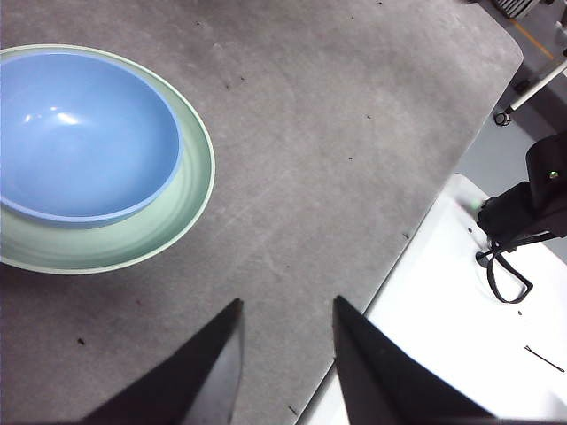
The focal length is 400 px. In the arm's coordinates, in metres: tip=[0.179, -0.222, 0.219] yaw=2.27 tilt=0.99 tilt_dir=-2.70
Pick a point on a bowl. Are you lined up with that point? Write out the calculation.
Bowl: at (81, 133)
Going straight down, the gripper lands at: (187, 404)
Offset right in the picture ≈ -0.110 m
Offset up in the picture ≈ 0.174 m
Picture right, in the arm's axes = (cos(yaw), sin(yaw)) = (cos(2.27), sin(2.27)) = (-0.644, 0.765)
Picture up, in the arm's axes = (-sin(yaw), cos(yaw)) = (-0.765, -0.644)
Move = offset right × picture right + offset up × picture up = -0.110 × (-0.644, 0.765) + 0.174 × (-0.765, -0.644) = (-0.062, -0.196) m
New position = tip + move = (0.179, -0.222) + (-0.062, -0.196) = (0.117, -0.418) m
Distance to move = √((-0.062)² + (-0.196)²) = 0.206 m
Lined up (within 0.02 m)? 0.206 ≥ 0.02, so no
